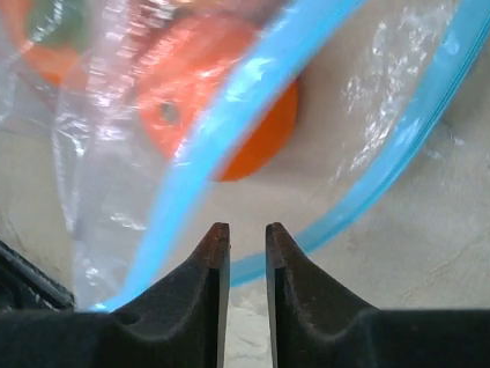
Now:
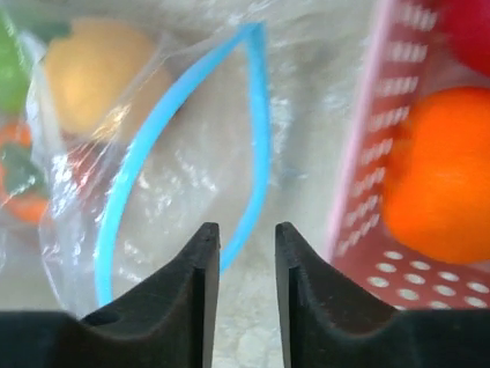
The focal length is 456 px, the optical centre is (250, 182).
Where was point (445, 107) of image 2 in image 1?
out of view
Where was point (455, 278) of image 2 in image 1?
out of view
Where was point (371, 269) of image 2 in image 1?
out of view
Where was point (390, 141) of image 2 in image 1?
out of view
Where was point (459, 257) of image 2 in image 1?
out of view
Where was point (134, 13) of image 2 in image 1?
out of view
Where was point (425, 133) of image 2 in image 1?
out of view
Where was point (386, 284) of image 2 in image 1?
out of view
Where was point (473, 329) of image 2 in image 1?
on the gripper
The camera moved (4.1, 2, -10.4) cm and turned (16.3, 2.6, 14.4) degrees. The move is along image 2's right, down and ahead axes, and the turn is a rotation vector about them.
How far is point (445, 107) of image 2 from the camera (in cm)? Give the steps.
Same point in image 1: out of view, so can't triangulate
Depth ≈ 18.4 cm
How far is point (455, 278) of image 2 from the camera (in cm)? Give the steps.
Same point in image 1: out of view, so can't triangulate
Depth ≈ 23.3 cm
